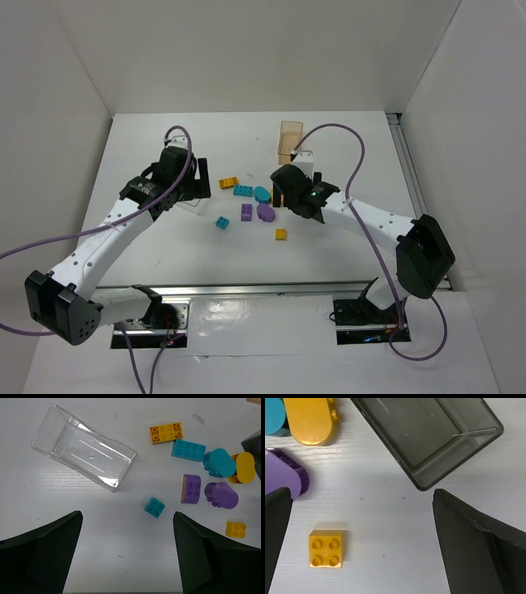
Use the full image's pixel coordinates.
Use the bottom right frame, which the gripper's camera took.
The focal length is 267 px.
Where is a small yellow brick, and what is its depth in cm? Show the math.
Location: (328, 548)
Endpoints: (327, 529), (327, 567)
Size in the image = 567 - 529 = 38 px
Actual size ≈ 3.5 cm
Depth = focal length · actual size / size in the image = 267 · 3.5 / 38 = 24.6 cm
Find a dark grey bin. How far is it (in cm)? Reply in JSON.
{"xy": [440, 429], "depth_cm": 26.3}
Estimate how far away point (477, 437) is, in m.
0.229
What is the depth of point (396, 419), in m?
0.263
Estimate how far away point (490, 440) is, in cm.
19.9
